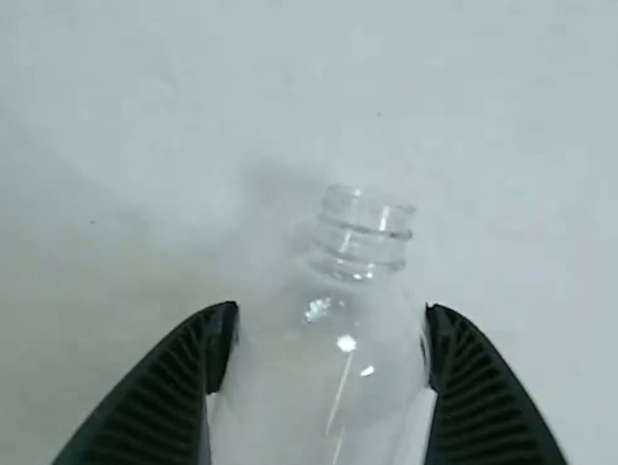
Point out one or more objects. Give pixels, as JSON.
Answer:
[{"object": "clear bottle", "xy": [348, 375]}]

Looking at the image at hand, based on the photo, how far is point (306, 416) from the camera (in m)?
0.146

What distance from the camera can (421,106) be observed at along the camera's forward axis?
0.135 m

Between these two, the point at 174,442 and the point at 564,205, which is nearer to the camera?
the point at 174,442

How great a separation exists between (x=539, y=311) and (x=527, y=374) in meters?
0.017

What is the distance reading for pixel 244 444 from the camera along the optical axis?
14.4cm

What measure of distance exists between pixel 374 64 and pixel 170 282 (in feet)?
0.225

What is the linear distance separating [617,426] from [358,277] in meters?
0.086

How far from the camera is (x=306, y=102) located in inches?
5.18

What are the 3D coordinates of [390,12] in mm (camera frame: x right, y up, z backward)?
(18, 50, -131)

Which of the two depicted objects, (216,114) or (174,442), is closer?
(174,442)

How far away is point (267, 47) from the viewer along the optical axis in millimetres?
129

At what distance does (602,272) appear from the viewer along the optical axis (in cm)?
14.7

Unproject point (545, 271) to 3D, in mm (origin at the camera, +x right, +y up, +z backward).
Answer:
(61, -10, -144)

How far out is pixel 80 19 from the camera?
12.4 centimetres

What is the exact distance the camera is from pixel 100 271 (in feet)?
0.428

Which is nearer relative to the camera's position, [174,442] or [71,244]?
[174,442]
